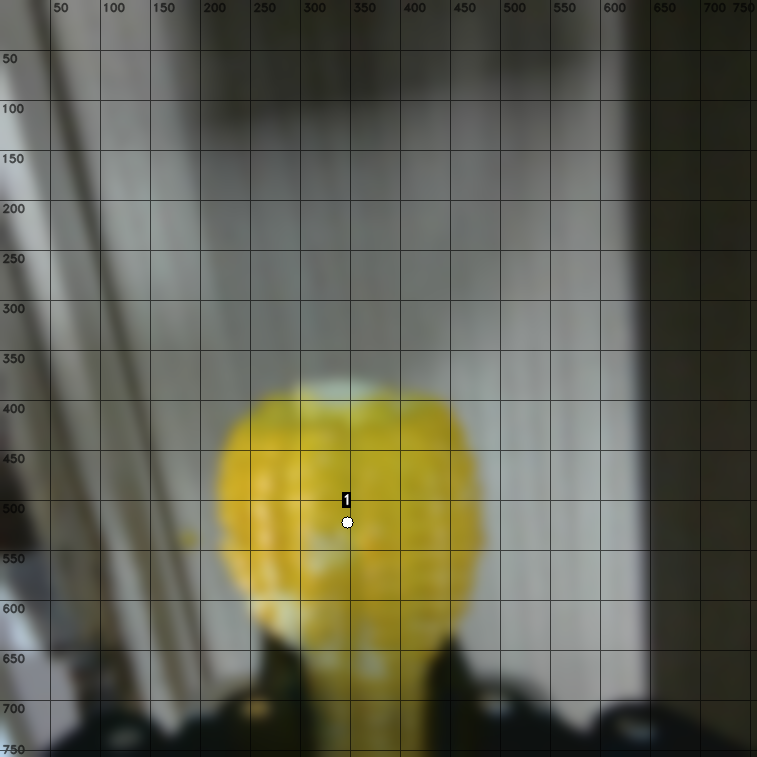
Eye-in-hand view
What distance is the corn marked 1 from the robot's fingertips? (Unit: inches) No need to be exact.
2
